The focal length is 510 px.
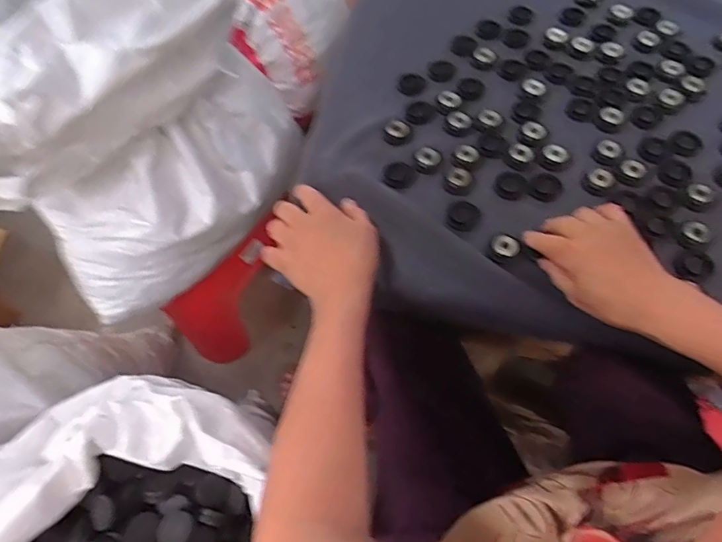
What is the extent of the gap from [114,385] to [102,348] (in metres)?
0.32

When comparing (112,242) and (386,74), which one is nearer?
(112,242)

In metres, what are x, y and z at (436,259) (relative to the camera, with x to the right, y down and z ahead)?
(0.074, -0.011, 0.499)

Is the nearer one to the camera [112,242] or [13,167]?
[13,167]

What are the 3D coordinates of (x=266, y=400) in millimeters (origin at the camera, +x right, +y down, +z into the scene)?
(-175, 240, 938)

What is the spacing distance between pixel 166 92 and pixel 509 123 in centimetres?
39.1

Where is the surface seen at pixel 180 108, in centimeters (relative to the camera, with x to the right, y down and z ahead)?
(-21.9, -19.7, 61.5)

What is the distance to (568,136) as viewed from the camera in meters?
0.56

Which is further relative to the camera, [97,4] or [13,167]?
[13,167]

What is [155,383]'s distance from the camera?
0.55 m

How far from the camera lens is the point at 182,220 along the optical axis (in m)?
0.66

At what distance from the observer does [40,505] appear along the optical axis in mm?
465

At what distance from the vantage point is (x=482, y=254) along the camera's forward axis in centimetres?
49.6

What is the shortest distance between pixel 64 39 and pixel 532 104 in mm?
500

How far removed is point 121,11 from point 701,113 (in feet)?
2.08

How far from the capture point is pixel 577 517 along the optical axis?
29.4 cm

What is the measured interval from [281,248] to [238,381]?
20.05 inches

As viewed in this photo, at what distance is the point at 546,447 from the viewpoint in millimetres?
819

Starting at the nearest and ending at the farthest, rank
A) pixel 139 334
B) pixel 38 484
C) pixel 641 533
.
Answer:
1. pixel 641 533
2. pixel 38 484
3. pixel 139 334

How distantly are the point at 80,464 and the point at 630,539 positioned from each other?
45.7 centimetres

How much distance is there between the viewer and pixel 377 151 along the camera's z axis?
568mm

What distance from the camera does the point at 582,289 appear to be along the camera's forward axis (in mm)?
420

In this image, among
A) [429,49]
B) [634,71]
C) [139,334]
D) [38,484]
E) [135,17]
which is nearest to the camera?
[38,484]
